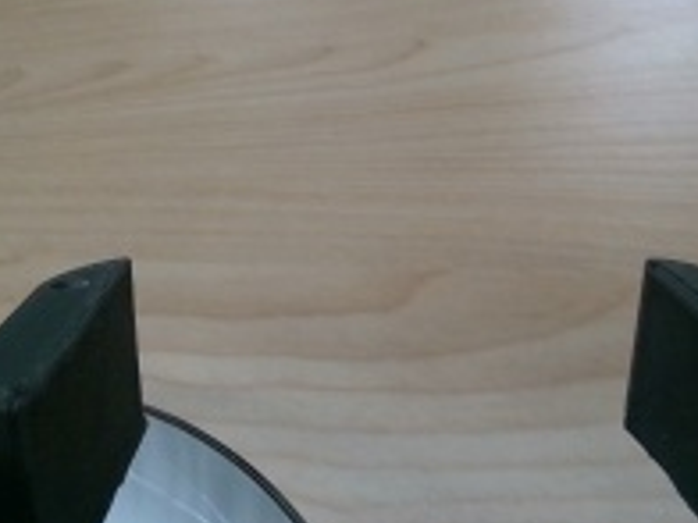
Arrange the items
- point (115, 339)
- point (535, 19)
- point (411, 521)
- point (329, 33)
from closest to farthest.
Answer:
1. point (115, 339)
2. point (411, 521)
3. point (535, 19)
4. point (329, 33)

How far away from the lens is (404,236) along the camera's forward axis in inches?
8.58

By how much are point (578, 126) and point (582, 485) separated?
10.8cm

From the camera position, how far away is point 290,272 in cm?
21.9

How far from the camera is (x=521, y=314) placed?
19.5 centimetres

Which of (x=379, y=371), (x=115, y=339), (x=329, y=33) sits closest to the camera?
(x=115, y=339)

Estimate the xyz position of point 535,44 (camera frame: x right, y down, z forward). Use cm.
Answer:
(6.0, -7.1, 25.3)

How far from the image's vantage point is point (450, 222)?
0.217 meters

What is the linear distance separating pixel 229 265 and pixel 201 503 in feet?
0.318

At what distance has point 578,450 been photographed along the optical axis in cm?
17.2

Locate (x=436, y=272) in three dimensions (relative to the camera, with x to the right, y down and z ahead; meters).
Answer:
(0.023, 0.003, 0.208)

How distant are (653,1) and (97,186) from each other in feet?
0.632

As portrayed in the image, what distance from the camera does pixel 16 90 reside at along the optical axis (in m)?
0.308

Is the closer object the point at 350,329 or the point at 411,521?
the point at 411,521

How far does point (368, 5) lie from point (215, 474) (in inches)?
8.01

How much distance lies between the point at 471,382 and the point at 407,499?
0.105 feet

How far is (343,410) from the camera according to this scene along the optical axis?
19.0 cm

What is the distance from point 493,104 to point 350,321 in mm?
86

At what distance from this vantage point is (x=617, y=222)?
0.205 m

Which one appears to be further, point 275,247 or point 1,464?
point 275,247

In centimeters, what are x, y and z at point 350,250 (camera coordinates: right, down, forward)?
(0.0, -0.3, 21.9)

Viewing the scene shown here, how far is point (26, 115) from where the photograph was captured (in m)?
0.296

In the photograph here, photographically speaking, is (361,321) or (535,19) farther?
(535,19)
